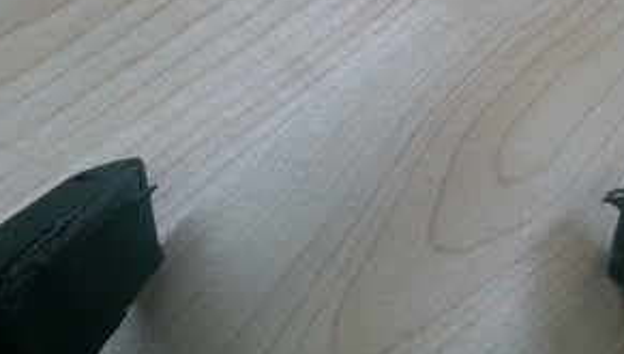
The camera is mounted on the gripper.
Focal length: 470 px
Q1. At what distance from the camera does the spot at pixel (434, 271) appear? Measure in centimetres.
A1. approximately 9.2 centimetres

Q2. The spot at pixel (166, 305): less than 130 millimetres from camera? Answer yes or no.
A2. yes

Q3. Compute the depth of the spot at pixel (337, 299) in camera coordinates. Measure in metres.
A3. approximately 0.092 metres

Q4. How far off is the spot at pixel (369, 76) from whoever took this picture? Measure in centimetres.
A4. approximately 11.2 centimetres

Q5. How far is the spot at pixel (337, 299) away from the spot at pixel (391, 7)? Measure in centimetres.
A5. approximately 7.6 centimetres

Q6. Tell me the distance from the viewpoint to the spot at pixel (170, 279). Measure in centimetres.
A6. approximately 9.6 centimetres

